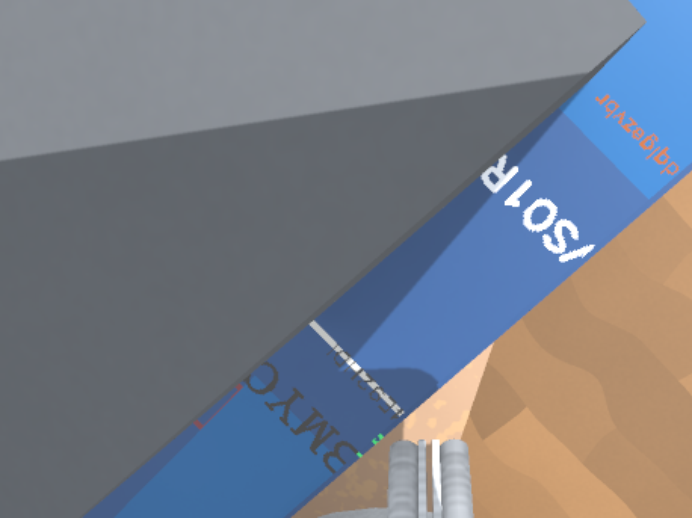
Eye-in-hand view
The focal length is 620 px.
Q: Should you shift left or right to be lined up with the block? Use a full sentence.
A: To bring the tool in line with the block, nudge it left.
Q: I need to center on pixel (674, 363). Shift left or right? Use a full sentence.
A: From the hand's current position, pixel (674, 363) is to the right.
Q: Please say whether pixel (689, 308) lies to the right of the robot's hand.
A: Yes.
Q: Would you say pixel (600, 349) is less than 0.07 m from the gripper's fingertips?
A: Yes.
